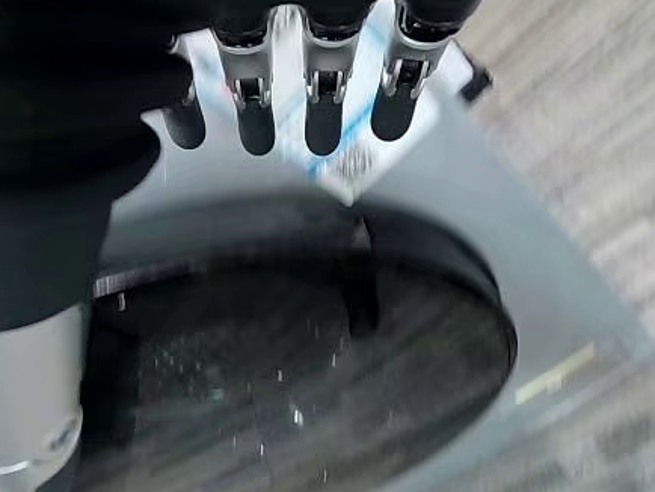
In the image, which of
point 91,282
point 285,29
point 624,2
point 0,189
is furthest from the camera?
point 624,2

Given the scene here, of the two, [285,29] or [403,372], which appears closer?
[285,29]

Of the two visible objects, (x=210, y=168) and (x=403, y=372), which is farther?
(x=403, y=372)

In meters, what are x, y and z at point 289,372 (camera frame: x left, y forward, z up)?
(0.029, 0.353, -0.095)

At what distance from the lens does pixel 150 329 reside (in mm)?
269

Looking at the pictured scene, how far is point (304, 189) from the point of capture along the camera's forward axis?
0.26 metres

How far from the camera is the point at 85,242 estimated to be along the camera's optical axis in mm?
62

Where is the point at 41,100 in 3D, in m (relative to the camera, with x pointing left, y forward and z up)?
(0.030, 0.048, 0.015)

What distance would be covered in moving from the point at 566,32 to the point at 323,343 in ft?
2.65

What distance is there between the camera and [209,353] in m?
0.31

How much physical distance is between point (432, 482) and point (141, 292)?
0.63 m

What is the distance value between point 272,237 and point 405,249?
0.280 feet

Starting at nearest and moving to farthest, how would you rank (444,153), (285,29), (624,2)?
1. (285,29)
2. (444,153)
3. (624,2)

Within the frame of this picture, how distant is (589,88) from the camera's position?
2.670 feet

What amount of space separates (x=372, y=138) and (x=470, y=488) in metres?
0.62

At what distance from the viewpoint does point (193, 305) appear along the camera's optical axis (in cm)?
26.5

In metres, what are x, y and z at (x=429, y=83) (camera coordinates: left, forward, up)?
(-0.048, 0.239, 0.078)

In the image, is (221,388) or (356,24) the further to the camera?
(221,388)

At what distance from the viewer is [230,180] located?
23.5cm

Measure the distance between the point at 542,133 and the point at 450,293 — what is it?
0.61 m

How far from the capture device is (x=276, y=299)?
28.7cm

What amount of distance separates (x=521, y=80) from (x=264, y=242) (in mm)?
805

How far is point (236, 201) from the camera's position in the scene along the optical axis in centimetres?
24.3
